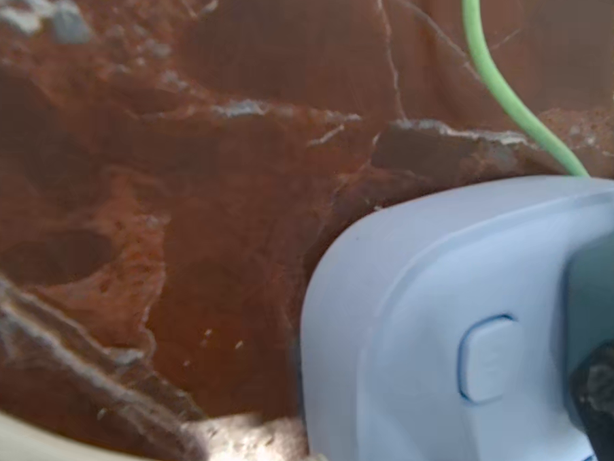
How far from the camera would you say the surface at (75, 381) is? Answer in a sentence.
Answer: I'd estimate 0.087m.
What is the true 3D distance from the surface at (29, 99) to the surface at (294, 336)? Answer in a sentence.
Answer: It comes to 0.064m.
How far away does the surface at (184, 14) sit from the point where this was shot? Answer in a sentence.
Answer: I'd estimate 0.084m.
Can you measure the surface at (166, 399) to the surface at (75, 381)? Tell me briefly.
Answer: Approximately 0.017m.
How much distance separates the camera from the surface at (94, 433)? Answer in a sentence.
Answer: It's roughly 0.089m from the lens.
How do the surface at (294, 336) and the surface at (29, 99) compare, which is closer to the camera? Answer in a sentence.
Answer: The closer one is the surface at (29, 99).
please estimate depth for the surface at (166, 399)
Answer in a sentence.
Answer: Its depth is about 0.094m.
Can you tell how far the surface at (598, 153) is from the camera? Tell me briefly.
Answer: Roughly 0.134m.
